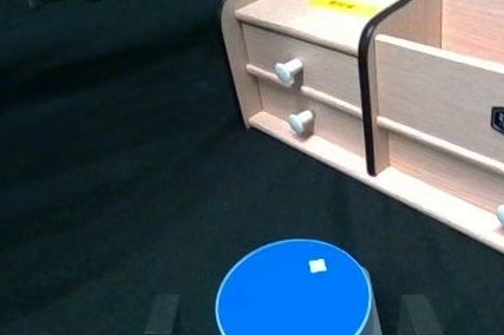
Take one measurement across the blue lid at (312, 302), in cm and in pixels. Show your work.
Actual size ~ 5.3 cm
Opposite edges: (216, 302), (371, 302)
Apparent size = 371 - 216 = 155 px
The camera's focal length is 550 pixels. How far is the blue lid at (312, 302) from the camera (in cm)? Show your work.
Distance = focal length * actual size / apparent size = 550 * 5.3 / 155 = 18.8 cm
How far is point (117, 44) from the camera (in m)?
0.549
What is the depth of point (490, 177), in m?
0.255
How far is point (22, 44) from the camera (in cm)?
59.5
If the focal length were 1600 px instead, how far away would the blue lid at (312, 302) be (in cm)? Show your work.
Distance = focal length * actual size / apparent size = 1600 * 5.3 / 155 = 54.7 cm
